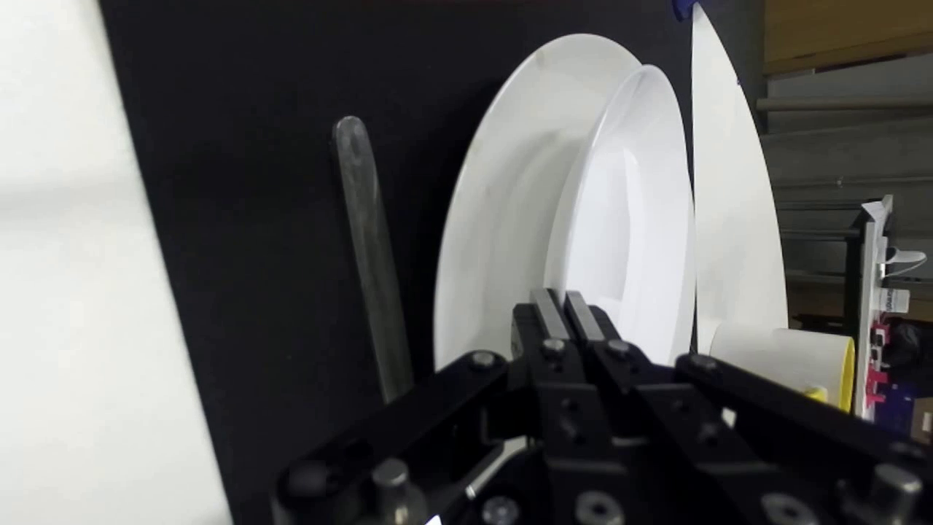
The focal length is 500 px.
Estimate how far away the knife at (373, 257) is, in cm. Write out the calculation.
Actual size ≈ 1.3 cm
Endpoints: (355, 261), (391, 255)
Apparent size = sqrt((391 - 355)^2 + (261 - 255)^2) = 36 px
Depth = focal length * actual size / apparent size = 500 * 1.3 / 36 = 18.1 cm
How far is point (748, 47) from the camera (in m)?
2.971
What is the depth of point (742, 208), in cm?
48.8
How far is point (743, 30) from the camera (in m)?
2.886
